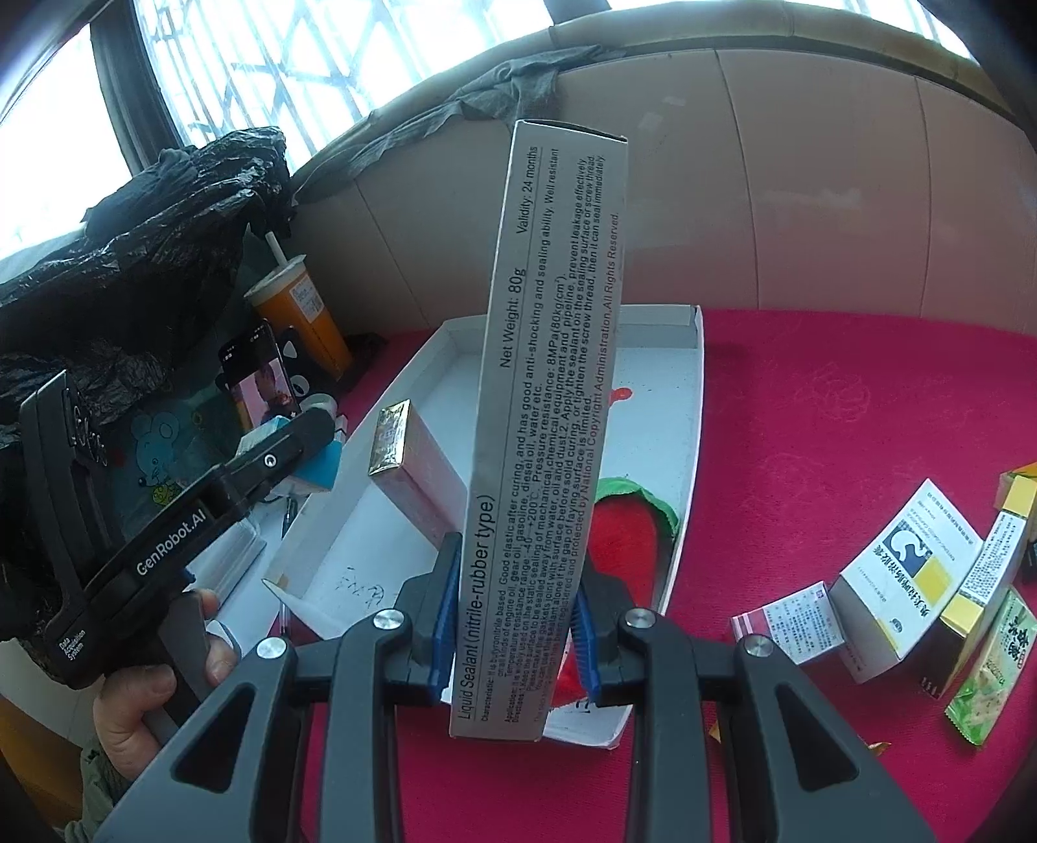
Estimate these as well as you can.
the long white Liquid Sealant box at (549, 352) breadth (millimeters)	27
